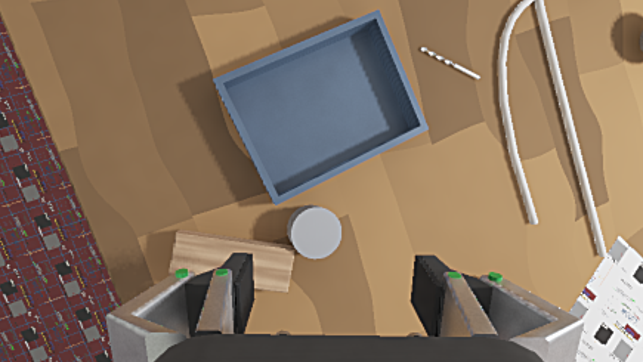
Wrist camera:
Depth estimate for the block near <219, 248>, please.
Answer: approx. 21.2cm
how far is it the tray near <321, 105> to the block near <219, 248>
Answer: approx. 12.4cm
Which is the more distant of the spot at pixel <19, 130> and the spot at pixel <385, 102>?
Answer: the spot at pixel <19, 130>
